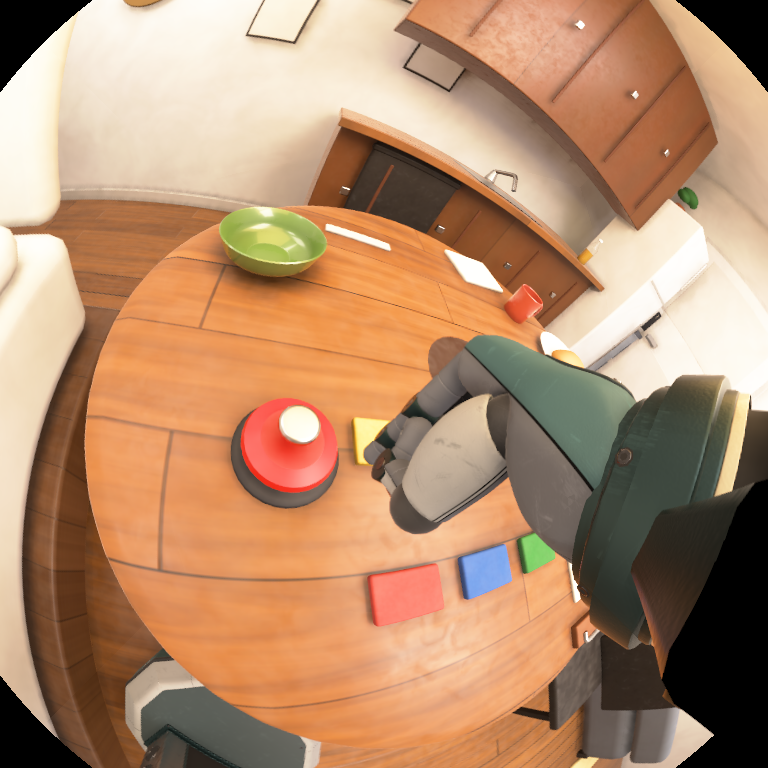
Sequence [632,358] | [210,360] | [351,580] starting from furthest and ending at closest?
[632,358]
[210,360]
[351,580]

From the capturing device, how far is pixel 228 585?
190 mm

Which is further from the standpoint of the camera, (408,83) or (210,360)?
(408,83)

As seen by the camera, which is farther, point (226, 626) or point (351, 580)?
point (351, 580)

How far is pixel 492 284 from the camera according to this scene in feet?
2.608

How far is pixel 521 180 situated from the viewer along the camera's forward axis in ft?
5.456

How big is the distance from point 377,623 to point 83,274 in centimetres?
189.5

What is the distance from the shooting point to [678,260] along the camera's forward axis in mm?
1066

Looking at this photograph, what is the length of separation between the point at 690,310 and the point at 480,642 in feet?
8.888

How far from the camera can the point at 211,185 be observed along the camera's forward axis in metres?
1.427

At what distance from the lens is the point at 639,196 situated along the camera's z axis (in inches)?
41.24

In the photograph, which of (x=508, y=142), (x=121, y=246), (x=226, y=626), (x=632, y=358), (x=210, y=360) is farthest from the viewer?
(x=632, y=358)

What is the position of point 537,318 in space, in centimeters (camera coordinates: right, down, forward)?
(116.4, -49.7, 195.5)

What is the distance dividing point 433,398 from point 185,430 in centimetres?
25.2

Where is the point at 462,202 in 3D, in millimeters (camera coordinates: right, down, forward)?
(376, -870, 1171)

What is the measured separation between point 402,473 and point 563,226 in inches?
113.50

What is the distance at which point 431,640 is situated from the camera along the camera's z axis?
0.231 meters

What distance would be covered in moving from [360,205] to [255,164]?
1035mm

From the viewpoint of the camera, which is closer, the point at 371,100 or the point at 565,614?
the point at 565,614

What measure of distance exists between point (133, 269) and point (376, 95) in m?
1.702

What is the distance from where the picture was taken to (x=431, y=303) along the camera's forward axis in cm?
58.2

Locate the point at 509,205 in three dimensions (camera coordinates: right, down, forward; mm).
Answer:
(585, -833, 1091)

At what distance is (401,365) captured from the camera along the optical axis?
43.9 centimetres
